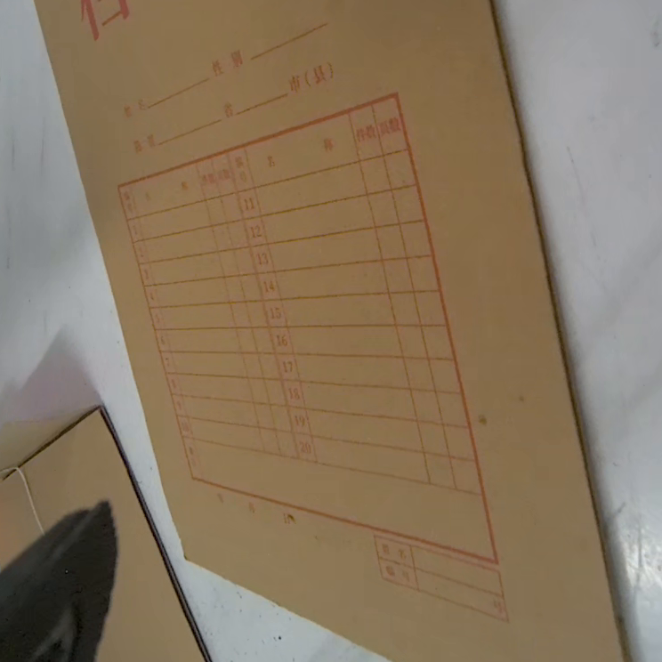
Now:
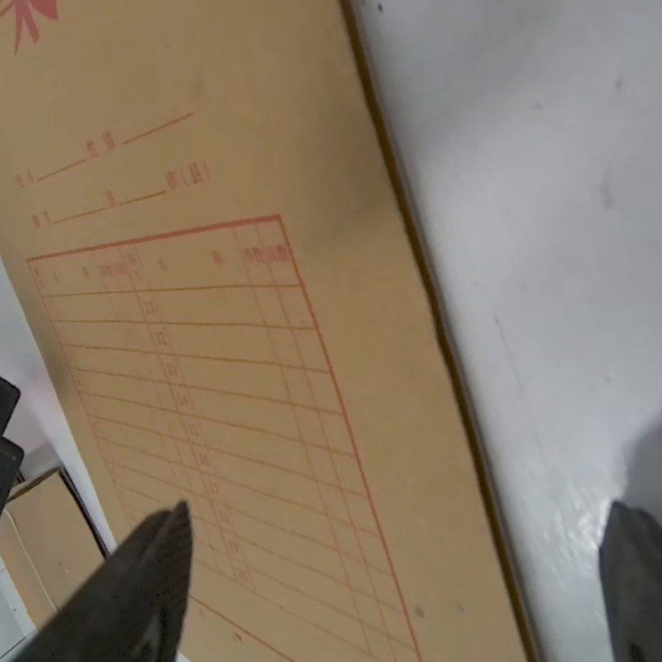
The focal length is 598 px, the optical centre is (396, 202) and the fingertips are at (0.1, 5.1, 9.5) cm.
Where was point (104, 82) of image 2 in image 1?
[244, 8]
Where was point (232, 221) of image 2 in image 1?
[349, 107]
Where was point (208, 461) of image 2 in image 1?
[286, 340]
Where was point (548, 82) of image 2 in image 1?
out of view
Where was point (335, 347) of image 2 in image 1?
[430, 196]
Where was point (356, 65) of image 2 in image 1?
out of view
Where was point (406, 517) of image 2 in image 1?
[480, 335]
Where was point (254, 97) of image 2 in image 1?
[386, 2]
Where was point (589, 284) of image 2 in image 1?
[641, 106]
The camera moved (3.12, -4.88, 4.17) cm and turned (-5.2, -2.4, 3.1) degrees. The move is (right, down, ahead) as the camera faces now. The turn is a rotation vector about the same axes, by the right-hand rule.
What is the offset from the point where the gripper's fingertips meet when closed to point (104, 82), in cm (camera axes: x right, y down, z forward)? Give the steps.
Match in image 1: (244, 8)
Lens distortion: small
With the camera's turn undone = (244, 8) rotated by (5.2, 2.4, -3.1) degrees = (254, -43)
Parallax in x = 254 - 104 = 150 px
Pixels from centre = 254 - 396 = -142 px
Depth = (focal length × move right - pixels from centre × move ahead) / parallax = (598 × 3.12 - (-142) × 4.17) / 150 = (1865.76 - (-592.14)) / 150 = 2457.9 / 150 = 16.4 cm
Right of the camera ≈ -8.0 cm
Down from the camera ≈ -3.1 cm
From the fingertips = (right, down, depth) - fingertips = (-8.0, -3.1, 16.4) - (0.1, 5.1, 9.5) = (-8.1, -8.2, 6.9) cm
Between the fingers? no
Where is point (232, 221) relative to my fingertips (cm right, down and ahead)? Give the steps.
Match in image 1: (349, 107)
Lens distortion: small
With the camera's turn undone = (349, 107) rotated by (5.2, 2.4, -3.1) degrees = (367, 53)
Parallax in y = 53 - 221 = -168 px
Pixels from centre = 53 - 202 = -149 px
Depth = (focal length × move down - pixels from centre × move ahead) / parallax = (598 × (-4.88) - (-149) × 4.17) / (-168) = (-2918.24 - (-621.33)) / (-168) = -2296.91 / (-168) = 13.7 cm
Right of the camera = (x - centre x) × depth / focal length = (232 - 396) × 13.7 / 598 = -3.8 cm
Down from the camera = (y - centre y) × depth / focal length = (221 - 202) × 13.7 / 598 = 0.4 cm
From the fingertips = (right, down, depth) - fingertips = (-3.8, 0.4, 13.7) - (0.1, 5.1, 9.5) = (-3.9, -4.7, 4.2) cm
Between the fingers? no
